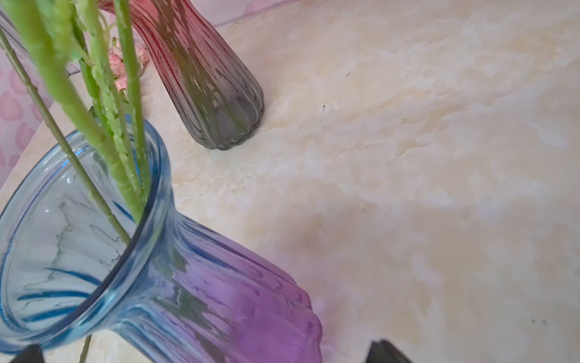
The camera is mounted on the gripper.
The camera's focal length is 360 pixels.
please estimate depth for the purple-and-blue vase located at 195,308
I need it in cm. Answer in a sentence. The camera is separated from the purple-and-blue vase located at 195,308 by 17.0 centimeters.
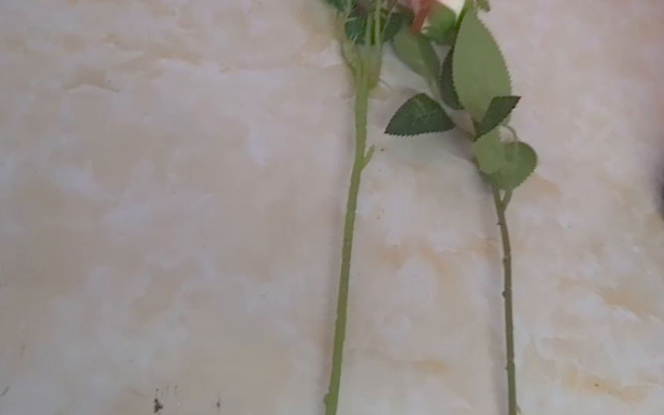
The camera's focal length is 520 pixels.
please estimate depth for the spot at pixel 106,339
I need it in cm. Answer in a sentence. The camera is separated from the spot at pixel 106,339 by 25.8 centimeters.
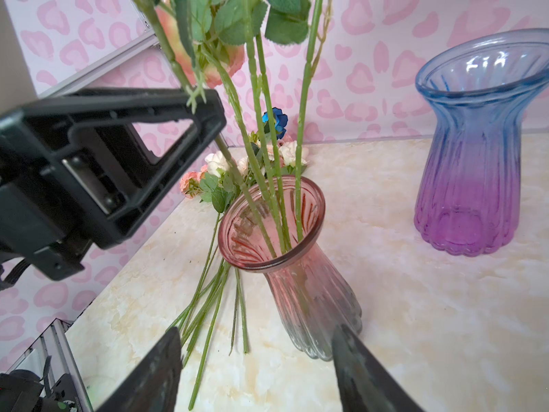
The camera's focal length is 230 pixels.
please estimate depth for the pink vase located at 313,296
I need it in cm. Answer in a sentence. The camera is separated from the pink vase located at 313,296 by 23.0 centimeters.
